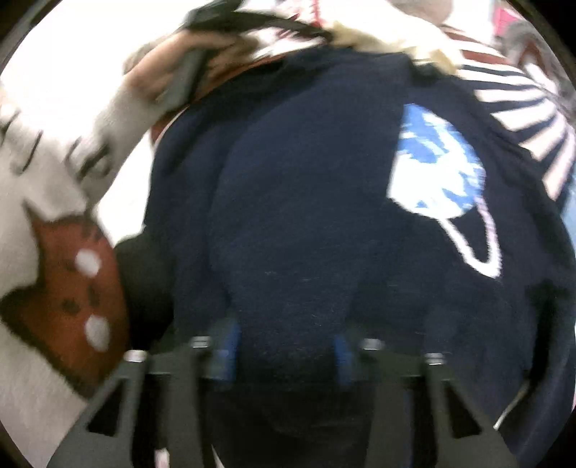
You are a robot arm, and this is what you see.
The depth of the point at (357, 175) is 16.5 cm.
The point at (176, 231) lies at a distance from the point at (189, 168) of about 7.0 cm.
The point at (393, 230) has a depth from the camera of 14.7 cm.
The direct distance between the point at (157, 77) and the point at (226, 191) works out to 18.7 cm.
